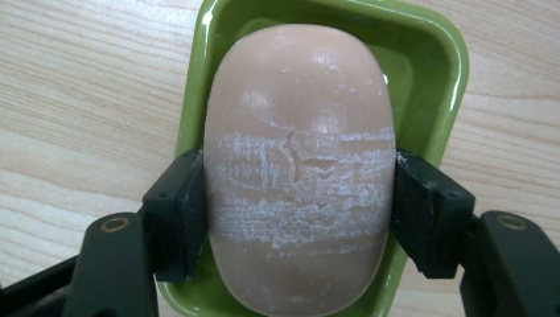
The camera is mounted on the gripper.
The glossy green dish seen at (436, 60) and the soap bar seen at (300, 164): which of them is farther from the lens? glossy green dish
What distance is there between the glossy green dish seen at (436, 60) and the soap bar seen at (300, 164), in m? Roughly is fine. 0.07
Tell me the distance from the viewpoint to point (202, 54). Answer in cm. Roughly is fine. 9
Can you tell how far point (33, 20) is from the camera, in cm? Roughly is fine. 12
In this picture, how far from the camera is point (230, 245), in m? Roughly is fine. 0.08
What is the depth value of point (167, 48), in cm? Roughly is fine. 13
